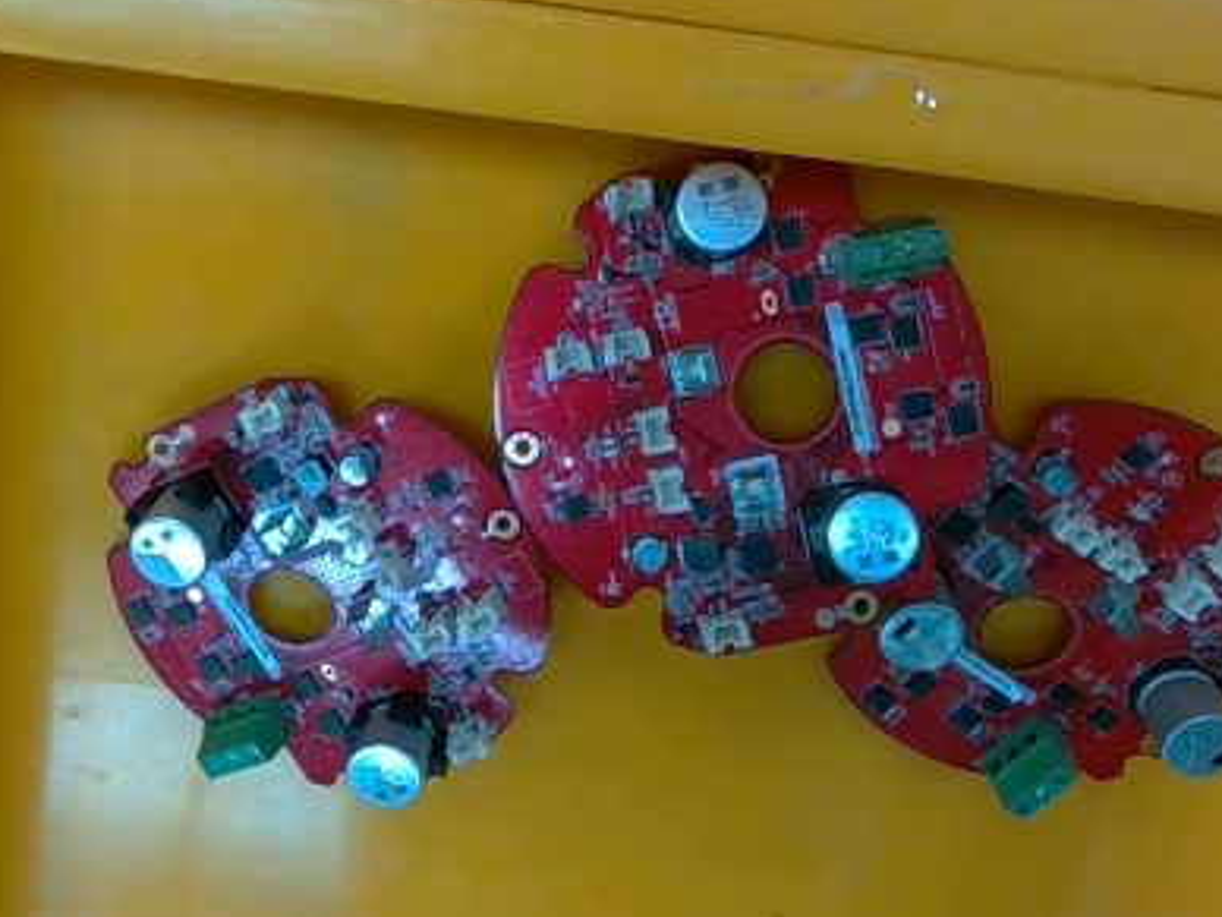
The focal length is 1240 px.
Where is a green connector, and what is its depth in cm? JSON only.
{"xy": [1034, 764], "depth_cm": 25.8}
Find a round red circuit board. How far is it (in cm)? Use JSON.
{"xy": [1141, 534], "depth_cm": 23.9}
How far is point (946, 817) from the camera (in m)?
0.279
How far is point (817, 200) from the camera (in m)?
0.225
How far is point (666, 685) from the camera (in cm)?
26.9
